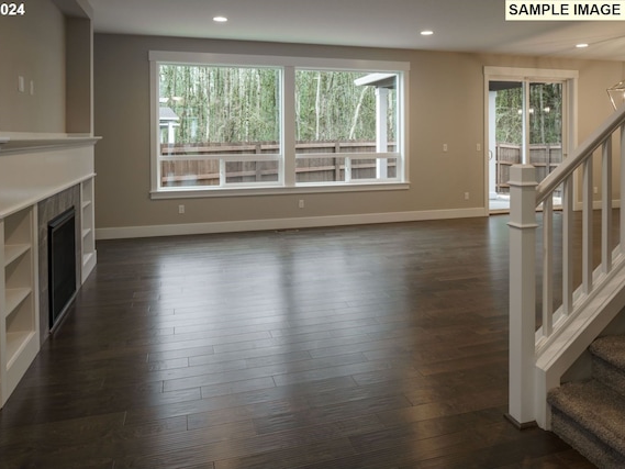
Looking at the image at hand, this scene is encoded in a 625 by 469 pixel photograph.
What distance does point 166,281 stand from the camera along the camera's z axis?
5.01m

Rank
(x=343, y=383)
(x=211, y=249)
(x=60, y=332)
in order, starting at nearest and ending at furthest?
(x=343, y=383) < (x=60, y=332) < (x=211, y=249)

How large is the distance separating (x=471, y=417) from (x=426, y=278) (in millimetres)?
2646

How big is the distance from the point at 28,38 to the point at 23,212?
1.75 metres

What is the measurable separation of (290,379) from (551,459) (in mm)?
1265

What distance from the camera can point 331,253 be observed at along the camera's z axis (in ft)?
20.5

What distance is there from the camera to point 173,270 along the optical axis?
215 inches

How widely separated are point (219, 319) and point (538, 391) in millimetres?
2251

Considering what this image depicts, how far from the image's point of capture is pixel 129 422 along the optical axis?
2.39 meters

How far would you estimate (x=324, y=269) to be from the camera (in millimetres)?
5378

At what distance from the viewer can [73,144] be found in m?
4.39

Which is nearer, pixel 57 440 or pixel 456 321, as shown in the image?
pixel 57 440

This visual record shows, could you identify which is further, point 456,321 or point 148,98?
point 148,98

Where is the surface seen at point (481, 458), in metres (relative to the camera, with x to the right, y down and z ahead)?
(0.62, 0.81, 2.04)

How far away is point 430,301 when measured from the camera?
13.7 ft

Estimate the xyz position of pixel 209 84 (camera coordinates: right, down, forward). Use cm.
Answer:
(-145, -212, 797)

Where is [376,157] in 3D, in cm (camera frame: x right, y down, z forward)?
(100, -120, 879)

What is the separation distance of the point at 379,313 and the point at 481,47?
601 centimetres

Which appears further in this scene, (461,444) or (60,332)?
(60,332)

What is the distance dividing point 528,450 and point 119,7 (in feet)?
18.9

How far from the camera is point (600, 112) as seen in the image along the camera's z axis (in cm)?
976

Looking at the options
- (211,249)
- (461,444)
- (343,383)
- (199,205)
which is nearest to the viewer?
(461,444)

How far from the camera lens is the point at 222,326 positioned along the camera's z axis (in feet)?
12.1
